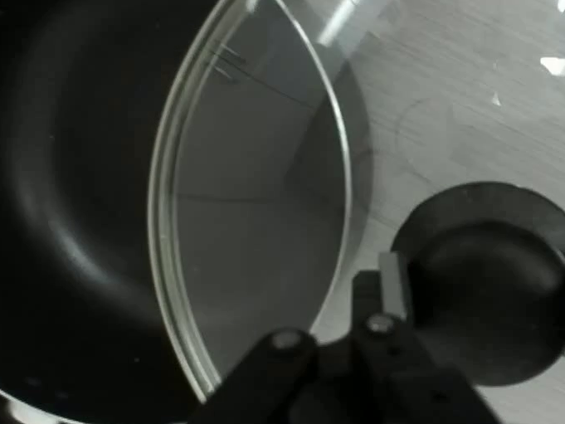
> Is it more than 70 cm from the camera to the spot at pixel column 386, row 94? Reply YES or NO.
NO
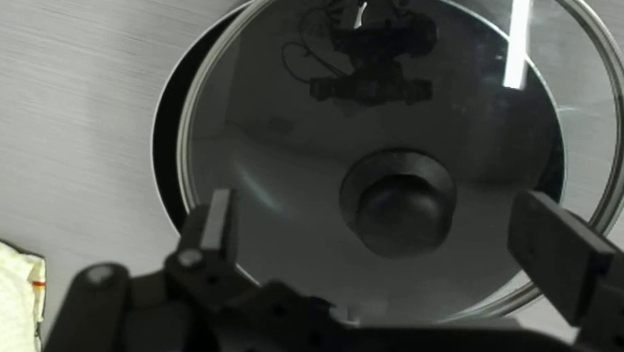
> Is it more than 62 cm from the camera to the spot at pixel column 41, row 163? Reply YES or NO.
NO
